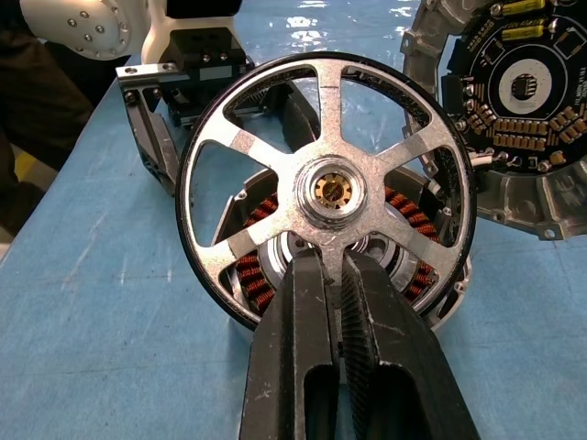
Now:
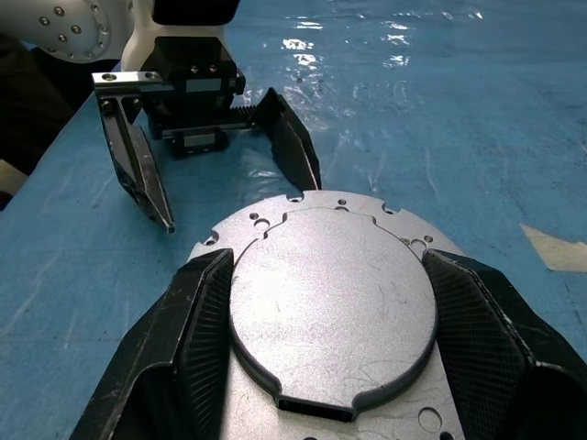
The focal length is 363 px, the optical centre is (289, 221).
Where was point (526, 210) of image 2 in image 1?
hidden
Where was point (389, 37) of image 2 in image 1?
[390, 10]
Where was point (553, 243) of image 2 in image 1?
hidden
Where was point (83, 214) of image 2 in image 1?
[122, 181]
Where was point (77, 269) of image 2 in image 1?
[123, 224]
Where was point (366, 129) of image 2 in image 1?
[368, 96]
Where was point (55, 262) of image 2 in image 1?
[104, 220]
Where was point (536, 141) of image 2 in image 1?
hidden
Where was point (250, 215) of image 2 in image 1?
moved
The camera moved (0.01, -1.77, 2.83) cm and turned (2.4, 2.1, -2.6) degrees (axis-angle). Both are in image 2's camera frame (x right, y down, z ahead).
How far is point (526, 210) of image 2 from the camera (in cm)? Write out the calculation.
In image 1: hidden, so can't triangulate
Depth ≈ 19.9 cm
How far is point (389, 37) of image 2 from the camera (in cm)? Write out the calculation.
In image 1: (390, 10)
Lens distortion: small
Corrected for the turn = (390, 10) rotated by (-2.4, -2.1, 2.6) degrees = (382, 36)
Parallax in x = 382 - 389 = -7 px, too small to triangulate
Depth ≈ 38.9 cm
